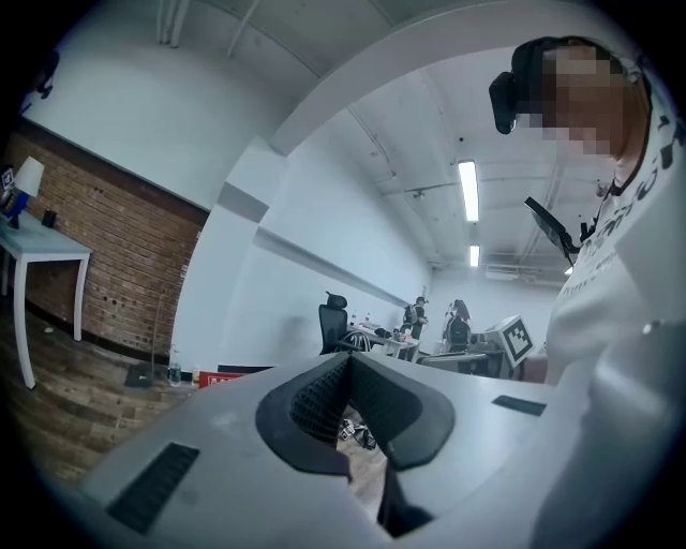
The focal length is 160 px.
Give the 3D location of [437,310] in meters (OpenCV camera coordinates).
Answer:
(3.019, 1.190, 4.911)

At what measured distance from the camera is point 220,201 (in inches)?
40.86

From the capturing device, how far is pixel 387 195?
8.930ft

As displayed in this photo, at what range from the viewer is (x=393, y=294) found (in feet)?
10.958

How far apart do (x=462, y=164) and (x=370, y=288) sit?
7.632 feet

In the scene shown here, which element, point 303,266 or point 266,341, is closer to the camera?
point 266,341

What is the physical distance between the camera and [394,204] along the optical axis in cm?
295.1

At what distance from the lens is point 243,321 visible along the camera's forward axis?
141.7cm

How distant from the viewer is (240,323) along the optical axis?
1392 millimetres

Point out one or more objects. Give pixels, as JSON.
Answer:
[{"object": "red strip", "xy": [229, 377]}]

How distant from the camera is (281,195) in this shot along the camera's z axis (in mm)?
1472

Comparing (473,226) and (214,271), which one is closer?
(214,271)

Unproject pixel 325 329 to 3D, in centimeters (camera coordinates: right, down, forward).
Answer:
(-20.6, 53.5, 151.8)

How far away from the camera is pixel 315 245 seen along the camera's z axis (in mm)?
1832

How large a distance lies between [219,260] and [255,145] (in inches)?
39.62

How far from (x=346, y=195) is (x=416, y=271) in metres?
3.032

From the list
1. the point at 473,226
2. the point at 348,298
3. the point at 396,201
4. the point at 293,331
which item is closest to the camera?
the point at 293,331

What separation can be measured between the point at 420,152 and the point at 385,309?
293.6 centimetres
